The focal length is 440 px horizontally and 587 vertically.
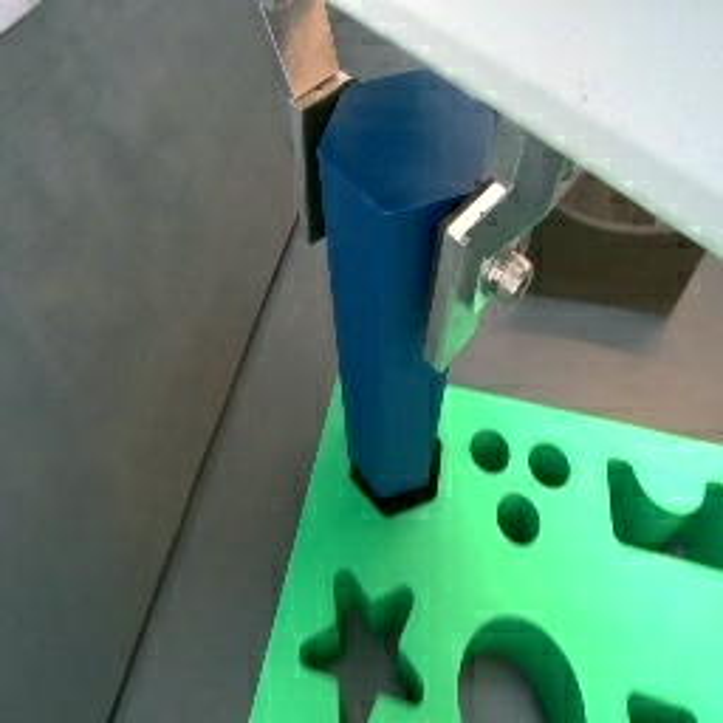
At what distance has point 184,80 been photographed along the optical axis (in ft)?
1.19

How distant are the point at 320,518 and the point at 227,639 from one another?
0.08 metres

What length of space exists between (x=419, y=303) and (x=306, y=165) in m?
0.05

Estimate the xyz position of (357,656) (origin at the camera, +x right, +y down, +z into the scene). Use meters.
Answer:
(0.002, 0.120, 0.240)

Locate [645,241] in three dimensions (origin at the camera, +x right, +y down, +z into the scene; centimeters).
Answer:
(21.3, -6.7, 31.9)

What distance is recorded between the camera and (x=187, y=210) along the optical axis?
33.6 cm

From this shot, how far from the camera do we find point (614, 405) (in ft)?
1.03

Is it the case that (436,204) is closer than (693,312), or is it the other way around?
(436,204)

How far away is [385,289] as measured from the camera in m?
0.14

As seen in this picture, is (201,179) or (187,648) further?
(201,179)

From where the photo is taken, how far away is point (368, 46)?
52.7cm

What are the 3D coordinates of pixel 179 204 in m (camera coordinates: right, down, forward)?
(-0.131, -0.090, 0.331)

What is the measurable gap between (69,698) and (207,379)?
0.515ft

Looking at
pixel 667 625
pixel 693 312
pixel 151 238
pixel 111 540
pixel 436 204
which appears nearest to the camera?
pixel 436 204

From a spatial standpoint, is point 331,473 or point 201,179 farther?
point 201,179

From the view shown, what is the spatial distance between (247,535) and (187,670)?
64mm

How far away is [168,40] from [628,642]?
0.43m

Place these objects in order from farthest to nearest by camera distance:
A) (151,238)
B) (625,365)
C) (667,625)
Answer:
1. (625,365)
2. (151,238)
3. (667,625)

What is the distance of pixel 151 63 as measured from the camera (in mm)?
341

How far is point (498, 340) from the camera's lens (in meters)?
0.35

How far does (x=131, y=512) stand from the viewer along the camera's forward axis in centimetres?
26.0

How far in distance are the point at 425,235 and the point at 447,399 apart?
148 millimetres

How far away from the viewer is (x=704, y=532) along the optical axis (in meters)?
0.24
